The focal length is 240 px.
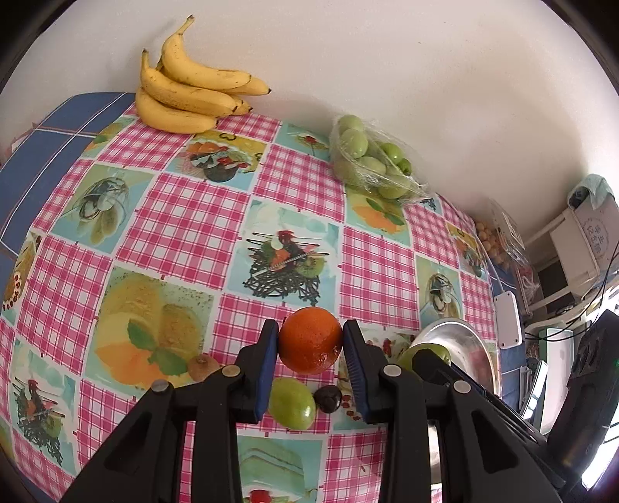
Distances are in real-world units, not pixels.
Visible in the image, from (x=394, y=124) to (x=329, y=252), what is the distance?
292mm

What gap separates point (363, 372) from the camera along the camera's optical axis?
0.077 meters

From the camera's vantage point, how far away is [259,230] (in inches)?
10.17

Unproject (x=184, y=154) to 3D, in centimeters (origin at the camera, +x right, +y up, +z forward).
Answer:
(-16.7, 15.1, 26.4)

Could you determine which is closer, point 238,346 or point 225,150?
point 238,346

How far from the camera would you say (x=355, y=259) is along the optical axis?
28.9 cm

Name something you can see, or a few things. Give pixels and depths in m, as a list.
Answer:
- lime-green fruit (292, 401): 0.166 m

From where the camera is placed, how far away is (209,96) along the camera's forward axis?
244 millimetres

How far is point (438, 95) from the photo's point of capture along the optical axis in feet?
0.968

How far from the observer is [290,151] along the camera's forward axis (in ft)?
1.119

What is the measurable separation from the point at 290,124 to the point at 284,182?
164 millimetres

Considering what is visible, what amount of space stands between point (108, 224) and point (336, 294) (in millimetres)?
272

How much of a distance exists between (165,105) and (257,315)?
33.5 cm

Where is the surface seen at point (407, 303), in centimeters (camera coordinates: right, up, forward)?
(13.1, -5.0, 29.3)

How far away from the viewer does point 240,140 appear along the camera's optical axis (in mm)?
313

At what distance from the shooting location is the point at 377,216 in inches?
13.29

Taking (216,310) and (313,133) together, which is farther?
(313,133)
